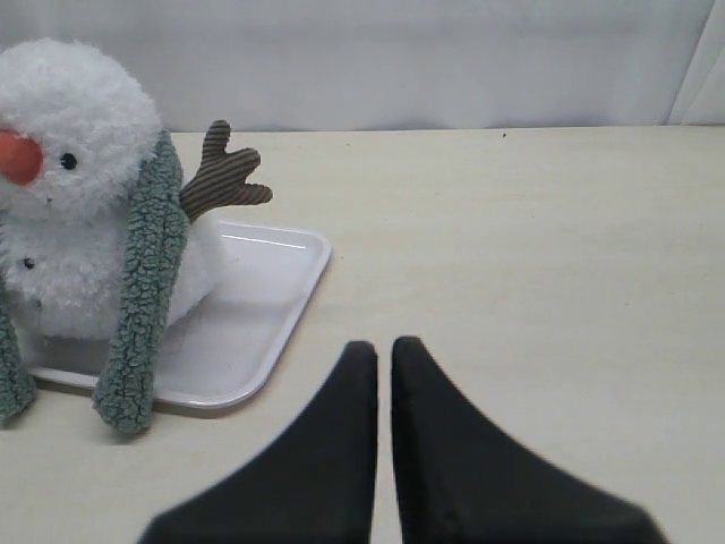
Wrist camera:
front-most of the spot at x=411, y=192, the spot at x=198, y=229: spot at x=198, y=229
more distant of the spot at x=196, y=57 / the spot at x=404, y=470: spot at x=196, y=57
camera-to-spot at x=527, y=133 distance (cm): 67.4
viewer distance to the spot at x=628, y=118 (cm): 69.5
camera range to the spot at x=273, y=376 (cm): 36.1
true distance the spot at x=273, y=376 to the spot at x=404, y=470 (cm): 27.8
